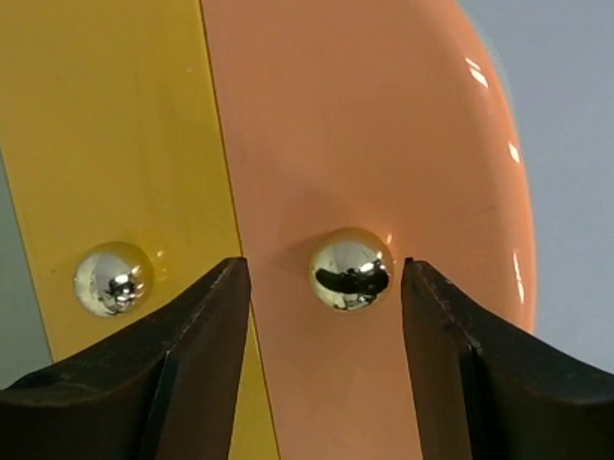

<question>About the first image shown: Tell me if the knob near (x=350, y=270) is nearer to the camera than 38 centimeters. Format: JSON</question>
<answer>{"answer": true}</answer>
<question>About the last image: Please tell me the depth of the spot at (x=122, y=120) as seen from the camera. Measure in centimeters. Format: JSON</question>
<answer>{"answer_cm": 17.1}</answer>
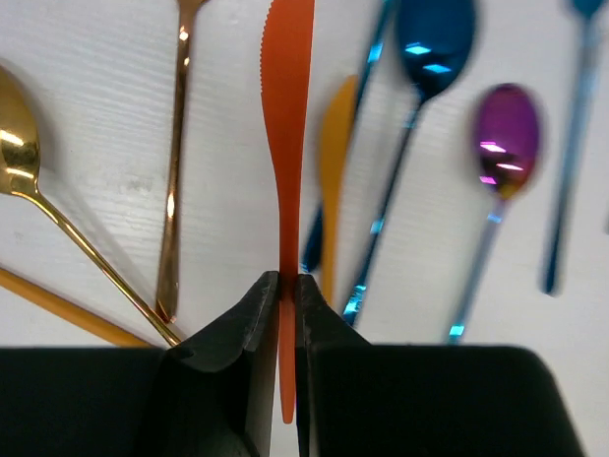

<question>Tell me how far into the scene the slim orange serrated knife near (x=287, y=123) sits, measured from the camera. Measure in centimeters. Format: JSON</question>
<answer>{"answer_cm": 11.4}</answer>
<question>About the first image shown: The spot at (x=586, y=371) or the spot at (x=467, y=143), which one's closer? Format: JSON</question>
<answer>{"answer": "spot at (x=586, y=371)"}</answer>
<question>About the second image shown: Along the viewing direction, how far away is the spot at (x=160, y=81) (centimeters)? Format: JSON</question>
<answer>{"answer_cm": 16.1}</answer>
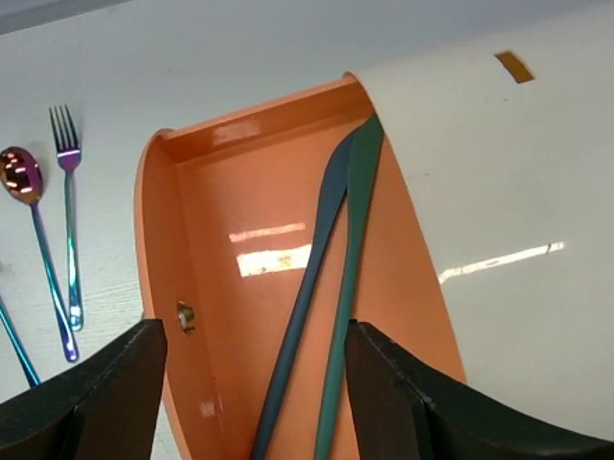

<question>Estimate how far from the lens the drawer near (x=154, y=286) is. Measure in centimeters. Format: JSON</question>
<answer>{"answer_cm": 21.1}</answer>
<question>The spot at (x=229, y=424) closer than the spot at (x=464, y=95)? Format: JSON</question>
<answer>{"answer": false}</answer>
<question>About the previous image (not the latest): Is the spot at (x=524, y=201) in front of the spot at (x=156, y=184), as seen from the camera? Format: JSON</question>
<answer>{"answer": false}</answer>
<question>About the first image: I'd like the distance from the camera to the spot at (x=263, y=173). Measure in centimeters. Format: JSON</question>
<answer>{"answer_cm": 16.3}</answer>
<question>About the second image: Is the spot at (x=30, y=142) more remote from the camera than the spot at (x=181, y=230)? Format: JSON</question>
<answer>{"answer": false}</answer>
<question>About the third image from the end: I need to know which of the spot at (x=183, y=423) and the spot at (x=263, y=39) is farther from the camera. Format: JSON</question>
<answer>{"answer": "spot at (x=263, y=39)"}</answer>
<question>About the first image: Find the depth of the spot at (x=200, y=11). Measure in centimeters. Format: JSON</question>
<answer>{"answer_cm": 15.5}</answer>
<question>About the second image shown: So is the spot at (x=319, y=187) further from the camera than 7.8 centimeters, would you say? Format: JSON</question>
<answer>{"answer": true}</answer>
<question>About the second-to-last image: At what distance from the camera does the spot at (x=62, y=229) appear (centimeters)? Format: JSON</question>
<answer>{"answer_cm": 17.5}</answer>
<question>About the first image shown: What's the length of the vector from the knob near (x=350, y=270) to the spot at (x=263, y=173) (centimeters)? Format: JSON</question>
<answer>{"answer_cm": 3.7}</answer>
